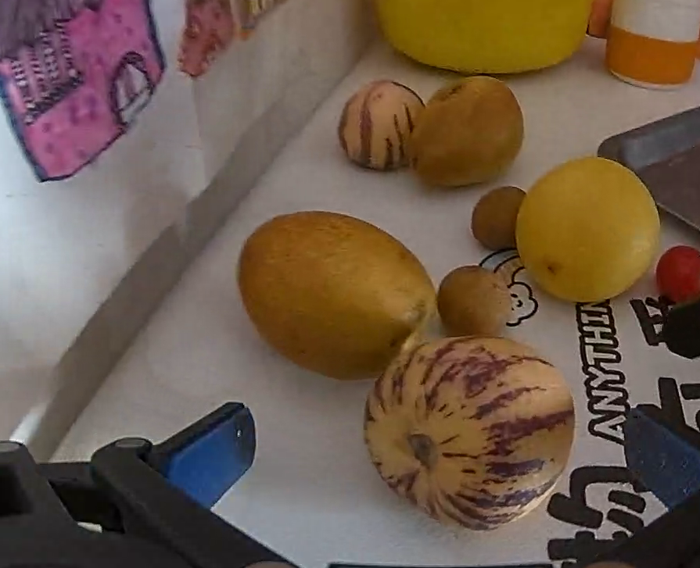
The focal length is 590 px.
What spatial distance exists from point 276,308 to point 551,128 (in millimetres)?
247

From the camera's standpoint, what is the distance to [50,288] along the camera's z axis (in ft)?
0.51

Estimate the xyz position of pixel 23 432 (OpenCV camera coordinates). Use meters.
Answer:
(-0.096, 0.042, 0.146)

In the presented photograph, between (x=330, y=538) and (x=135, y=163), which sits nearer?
(x=330, y=538)

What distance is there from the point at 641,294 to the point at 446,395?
5.19 inches

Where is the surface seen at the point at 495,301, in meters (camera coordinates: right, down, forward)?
(0.049, 0.006, 0.192)

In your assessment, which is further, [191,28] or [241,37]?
[241,37]

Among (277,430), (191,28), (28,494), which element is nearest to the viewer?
(28,494)

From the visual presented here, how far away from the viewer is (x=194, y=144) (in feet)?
0.72

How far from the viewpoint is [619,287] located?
0.639 feet

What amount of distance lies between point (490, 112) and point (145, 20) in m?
0.16

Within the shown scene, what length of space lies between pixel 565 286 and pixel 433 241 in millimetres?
69

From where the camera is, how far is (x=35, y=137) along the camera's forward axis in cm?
14.4

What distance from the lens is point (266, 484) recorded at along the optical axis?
156 mm

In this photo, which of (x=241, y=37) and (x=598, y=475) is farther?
(x=241, y=37)

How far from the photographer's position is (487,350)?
0.13 meters

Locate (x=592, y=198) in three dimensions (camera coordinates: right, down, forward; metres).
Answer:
(0.084, -0.030, 0.189)

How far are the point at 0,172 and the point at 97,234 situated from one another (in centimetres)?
4.4

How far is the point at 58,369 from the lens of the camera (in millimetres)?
159

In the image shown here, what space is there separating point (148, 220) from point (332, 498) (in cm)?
11.4

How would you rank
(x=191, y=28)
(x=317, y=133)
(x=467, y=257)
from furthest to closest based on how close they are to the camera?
1. (x=317, y=133)
2. (x=467, y=257)
3. (x=191, y=28)

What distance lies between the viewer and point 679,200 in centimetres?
26.5

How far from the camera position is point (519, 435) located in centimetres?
11.8
